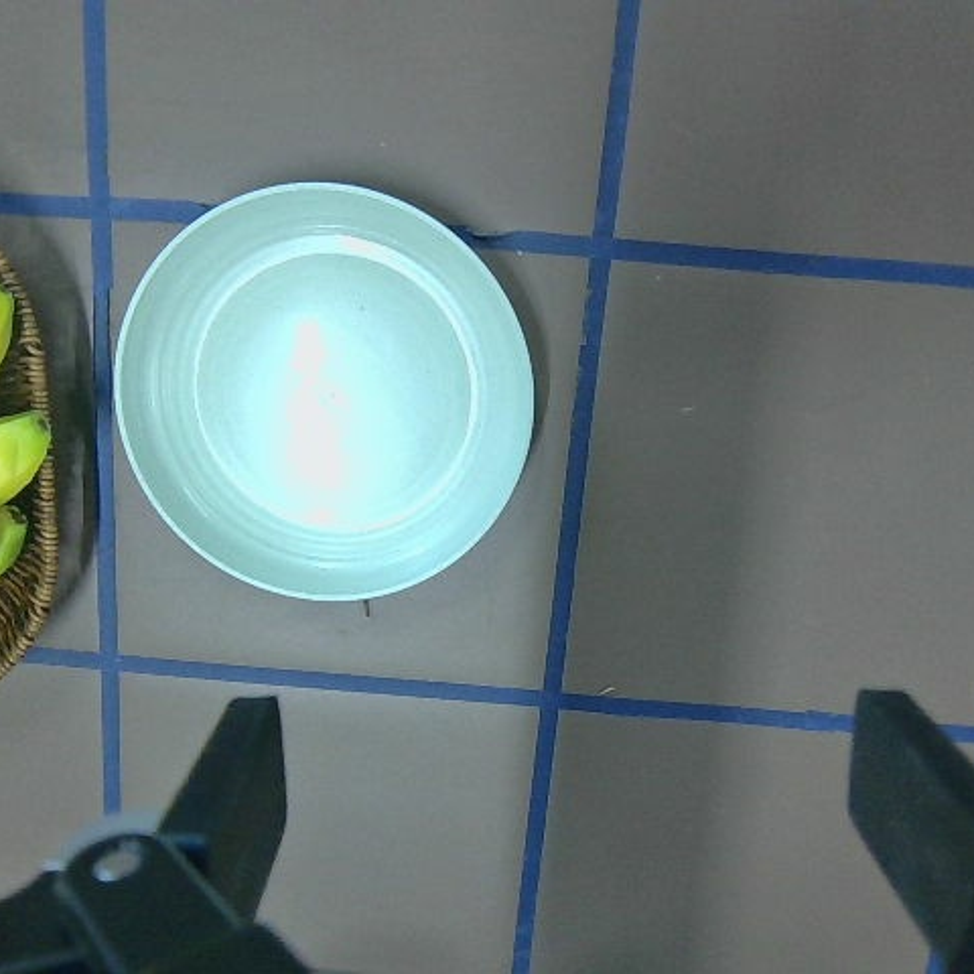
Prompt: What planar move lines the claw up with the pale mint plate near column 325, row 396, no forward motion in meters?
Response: 0.102 left / 0.017 up

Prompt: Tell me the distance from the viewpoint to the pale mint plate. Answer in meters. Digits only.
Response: 0.461

